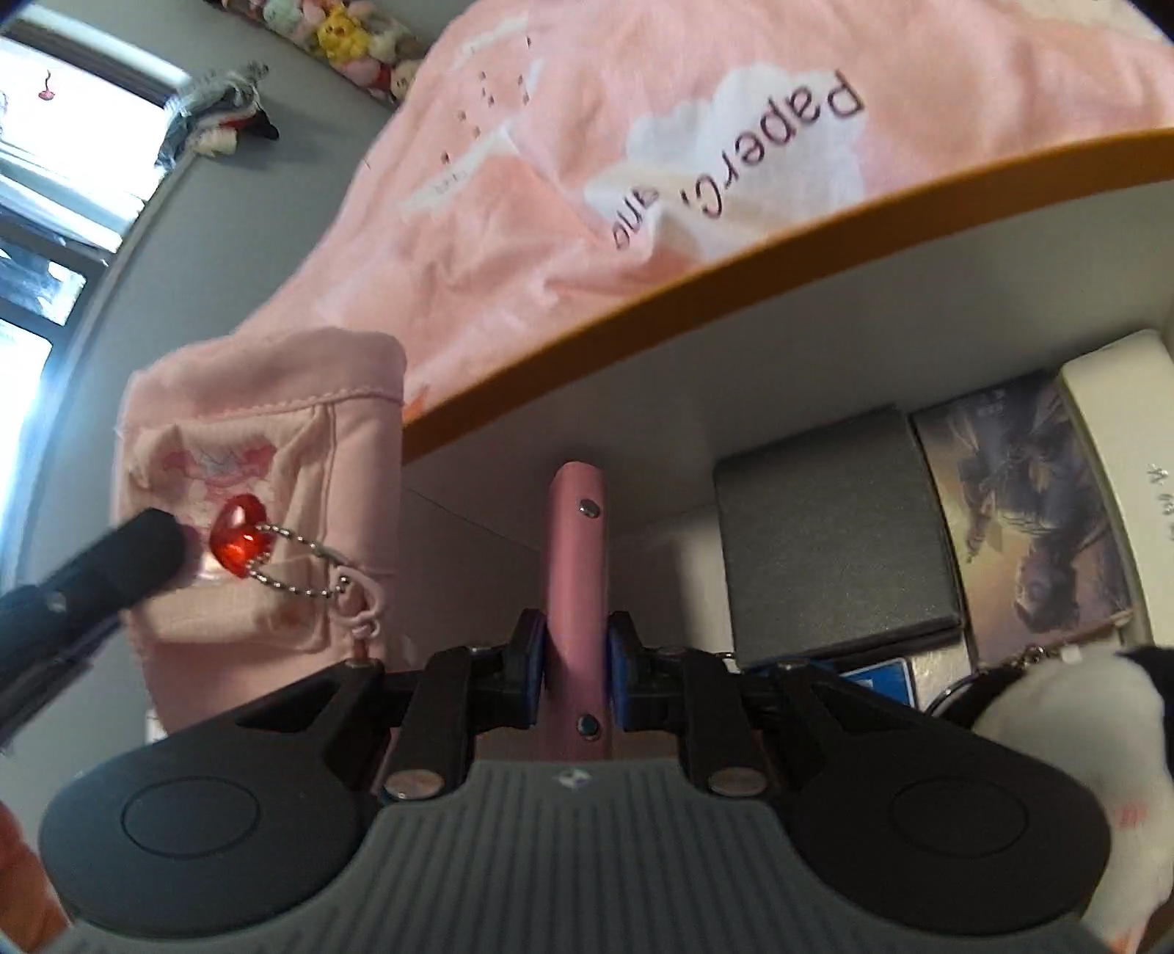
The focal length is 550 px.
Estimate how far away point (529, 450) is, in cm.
17.9
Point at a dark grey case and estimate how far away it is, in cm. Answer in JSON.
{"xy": [830, 544], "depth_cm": 15.8}
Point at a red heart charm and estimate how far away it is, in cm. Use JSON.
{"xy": [239, 544], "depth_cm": 11.0}
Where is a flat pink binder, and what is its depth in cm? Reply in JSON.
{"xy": [580, 529], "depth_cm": 14.3}
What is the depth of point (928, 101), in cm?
15.0
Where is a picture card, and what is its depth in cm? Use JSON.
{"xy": [1028, 514], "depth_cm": 12.9}
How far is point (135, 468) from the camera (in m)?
0.109
